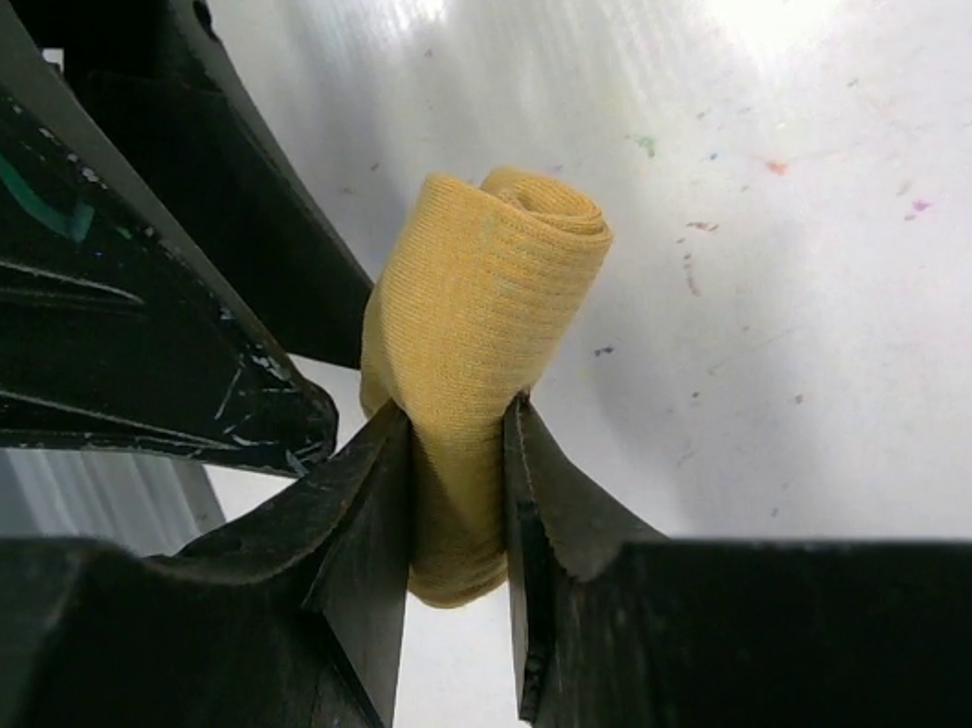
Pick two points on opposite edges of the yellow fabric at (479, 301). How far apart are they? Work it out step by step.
Actual size ≈ 6.4 cm
Opposite edges: (414, 510), (521, 171)
Apparent size = √((521 - 414)² + (510 - 171)²) = 355 px
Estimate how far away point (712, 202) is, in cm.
22.4
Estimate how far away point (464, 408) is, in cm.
12.4
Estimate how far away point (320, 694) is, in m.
0.07
